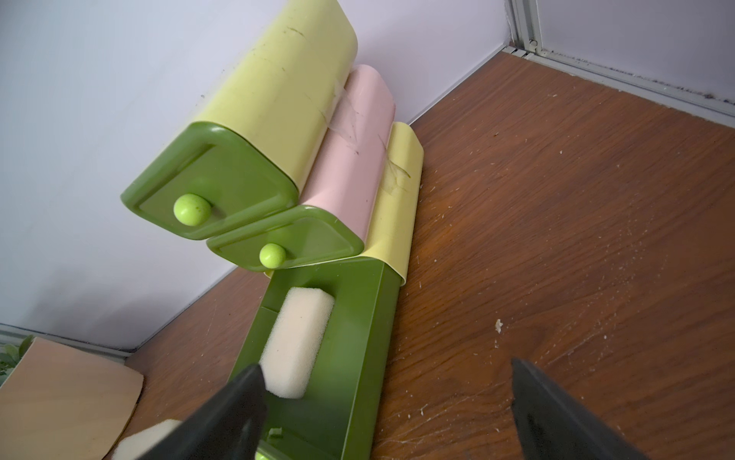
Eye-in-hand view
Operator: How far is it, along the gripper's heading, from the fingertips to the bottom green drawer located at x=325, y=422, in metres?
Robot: Around 0.090 metres to go.
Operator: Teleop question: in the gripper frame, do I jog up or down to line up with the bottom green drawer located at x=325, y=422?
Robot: It's down in the gripper's frame.
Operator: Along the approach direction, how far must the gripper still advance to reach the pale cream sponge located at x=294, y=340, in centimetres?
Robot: Estimated 16.0 centimetres.
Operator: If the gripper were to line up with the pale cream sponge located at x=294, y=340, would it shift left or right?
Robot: Left, I think.
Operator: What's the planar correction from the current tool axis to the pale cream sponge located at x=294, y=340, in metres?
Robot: It's 0.101 metres left and 0.165 metres down.
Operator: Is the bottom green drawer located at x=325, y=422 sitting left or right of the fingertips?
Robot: Should be left.
